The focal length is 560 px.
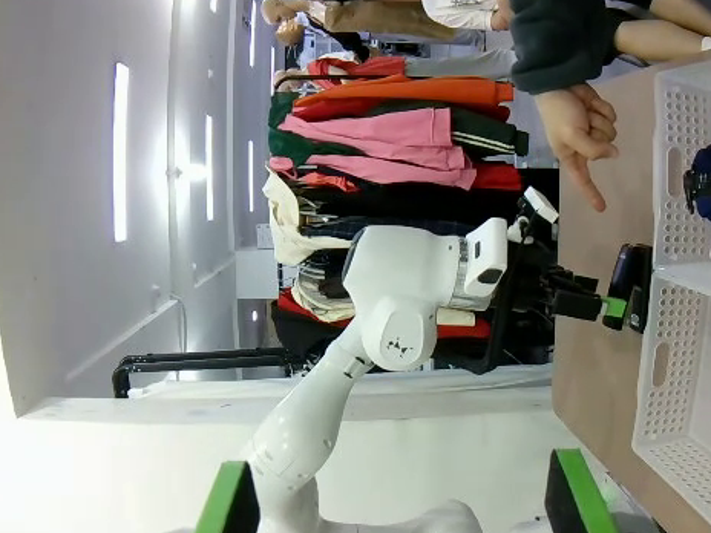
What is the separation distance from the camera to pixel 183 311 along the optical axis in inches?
160.96

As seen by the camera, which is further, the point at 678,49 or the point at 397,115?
the point at 397,115

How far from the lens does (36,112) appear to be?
211.0 cm

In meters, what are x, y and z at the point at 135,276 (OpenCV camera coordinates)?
(-1.344, 0.046, 3.223)

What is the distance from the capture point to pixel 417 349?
643mm

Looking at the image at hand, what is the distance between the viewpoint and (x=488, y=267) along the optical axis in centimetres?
59.5

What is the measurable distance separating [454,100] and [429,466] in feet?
4.278

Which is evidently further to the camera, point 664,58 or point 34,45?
point 34,45

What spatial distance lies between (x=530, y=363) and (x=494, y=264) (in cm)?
227.0

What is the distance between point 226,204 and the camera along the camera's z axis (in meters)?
5.310

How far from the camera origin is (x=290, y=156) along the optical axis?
6.293ft

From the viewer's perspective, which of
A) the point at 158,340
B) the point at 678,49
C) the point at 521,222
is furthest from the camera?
the point at 158,340

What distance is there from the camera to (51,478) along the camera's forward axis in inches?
71.17

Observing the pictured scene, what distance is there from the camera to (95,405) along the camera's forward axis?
6.535ft

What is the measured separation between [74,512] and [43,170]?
1.446 metres

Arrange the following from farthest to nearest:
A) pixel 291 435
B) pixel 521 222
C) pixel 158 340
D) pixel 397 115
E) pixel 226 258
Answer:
pixel 226 258 → pixel 158 340 → pixel 397 115 → pixel 291 435 → pixel 521 222

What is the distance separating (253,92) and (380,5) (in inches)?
135.59

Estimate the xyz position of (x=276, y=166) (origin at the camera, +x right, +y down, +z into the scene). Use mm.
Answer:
(-285, -362, 1970)

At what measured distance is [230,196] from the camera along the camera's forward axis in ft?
17.791

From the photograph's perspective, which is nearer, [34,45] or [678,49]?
[678,49]

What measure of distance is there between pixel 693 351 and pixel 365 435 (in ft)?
4.901

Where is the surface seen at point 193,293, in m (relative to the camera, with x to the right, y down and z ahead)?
(-1.309, 0.204, 4.371)

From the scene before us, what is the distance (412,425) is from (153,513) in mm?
1010
